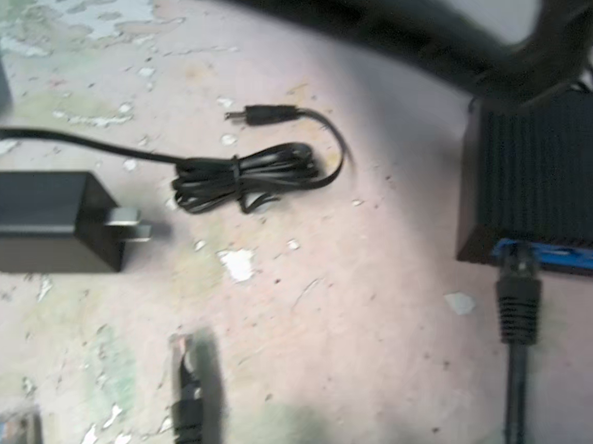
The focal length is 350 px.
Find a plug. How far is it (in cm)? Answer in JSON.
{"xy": [41, 221], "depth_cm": 11.8}
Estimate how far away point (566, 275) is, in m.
0.151
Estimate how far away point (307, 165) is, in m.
0.158
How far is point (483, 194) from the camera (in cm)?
13.1
